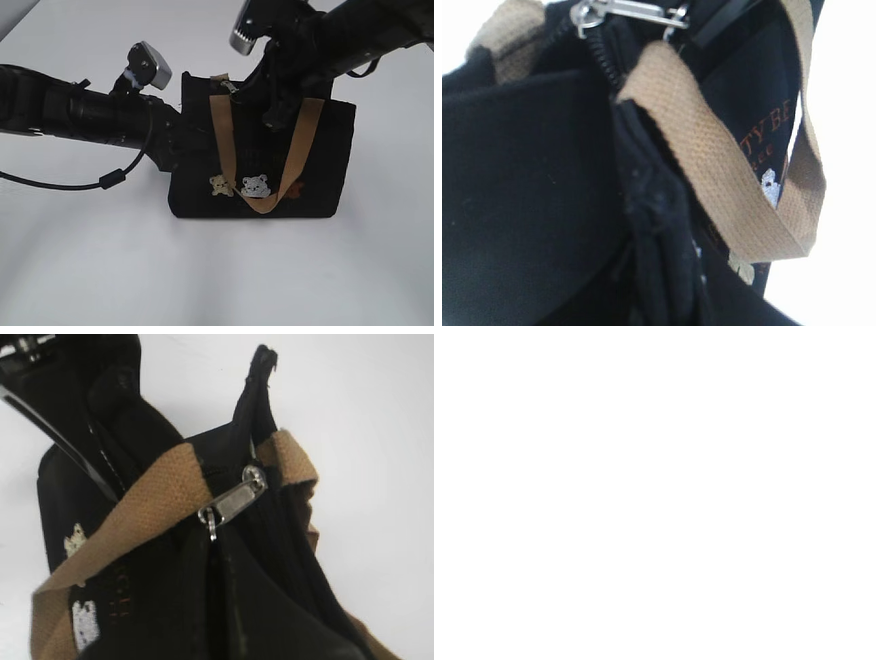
forward TCP travel left to the strap at x=149, y=498: 0.9 centimeters
the strap at x=149, y=498 horizontal side vs hand: left
the strap at x=149, y=498 vertical misalignment, end effector frame: 1.9 centimeters up
